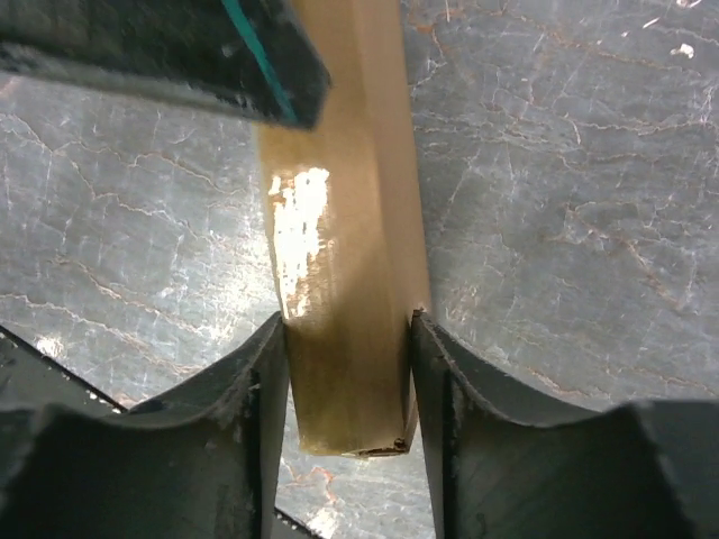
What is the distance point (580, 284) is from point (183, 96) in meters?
0.232

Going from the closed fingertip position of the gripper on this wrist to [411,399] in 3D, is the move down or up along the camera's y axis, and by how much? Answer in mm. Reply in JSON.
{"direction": "down", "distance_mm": 25}

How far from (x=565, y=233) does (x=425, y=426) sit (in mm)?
165

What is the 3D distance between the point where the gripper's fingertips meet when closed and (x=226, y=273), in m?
0.144

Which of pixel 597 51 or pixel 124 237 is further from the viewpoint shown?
pixel 124 237

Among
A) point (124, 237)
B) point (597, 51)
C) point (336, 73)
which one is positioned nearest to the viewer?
point (336, 73)

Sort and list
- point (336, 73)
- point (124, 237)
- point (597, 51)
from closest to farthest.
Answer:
point (336, 73) → point (597, 51) → point (124, 237)

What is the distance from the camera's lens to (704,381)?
0.793 feet

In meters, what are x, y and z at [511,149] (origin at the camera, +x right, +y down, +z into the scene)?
(0.085, -0.066, 0.240)

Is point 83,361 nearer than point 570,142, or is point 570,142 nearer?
point 570,142

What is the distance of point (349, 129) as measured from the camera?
0.411 ft

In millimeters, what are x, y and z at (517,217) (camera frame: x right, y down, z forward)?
(89, -29, 244)

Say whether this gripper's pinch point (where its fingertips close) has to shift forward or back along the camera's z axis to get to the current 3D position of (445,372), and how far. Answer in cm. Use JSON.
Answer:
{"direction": "back", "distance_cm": 5.3}

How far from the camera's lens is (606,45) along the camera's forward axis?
0.748 feet

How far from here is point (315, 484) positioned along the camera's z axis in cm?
27.8

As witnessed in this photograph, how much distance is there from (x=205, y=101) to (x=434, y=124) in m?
0.188

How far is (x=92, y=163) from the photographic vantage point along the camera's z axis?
27.2 cm

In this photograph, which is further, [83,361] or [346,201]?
[83,361]

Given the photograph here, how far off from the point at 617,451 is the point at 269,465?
85 mm

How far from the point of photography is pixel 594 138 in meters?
0.234

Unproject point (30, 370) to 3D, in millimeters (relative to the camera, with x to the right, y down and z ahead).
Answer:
(-221, 68, 294)

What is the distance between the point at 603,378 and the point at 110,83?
0.270m

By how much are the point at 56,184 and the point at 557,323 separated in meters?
0.318

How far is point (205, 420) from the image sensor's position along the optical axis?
6.6cm

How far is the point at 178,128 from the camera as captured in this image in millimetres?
262

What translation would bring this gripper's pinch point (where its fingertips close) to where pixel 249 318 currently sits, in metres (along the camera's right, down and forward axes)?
(-0.064, 0.011, 0.121)

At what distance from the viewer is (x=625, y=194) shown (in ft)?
0.773
